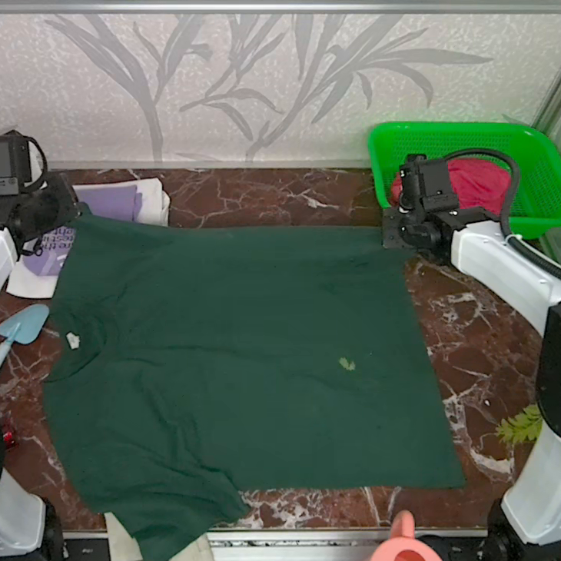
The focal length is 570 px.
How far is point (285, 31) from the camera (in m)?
1.046
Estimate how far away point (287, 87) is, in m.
1.145
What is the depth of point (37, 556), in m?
0.639
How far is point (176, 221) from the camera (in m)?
1.150
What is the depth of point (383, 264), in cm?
105.0
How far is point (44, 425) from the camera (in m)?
0.879
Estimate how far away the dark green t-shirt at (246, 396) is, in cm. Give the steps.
True span ≈ 63.0 cm
Opposite edges: (59, 446), (433, 346)
Span in the image = √((433 − 59)² + (446 − 346)²) = 387 px
Distance = focal length × true span / span in the image = 570 × 63.0 / 387 = 92.8 cm
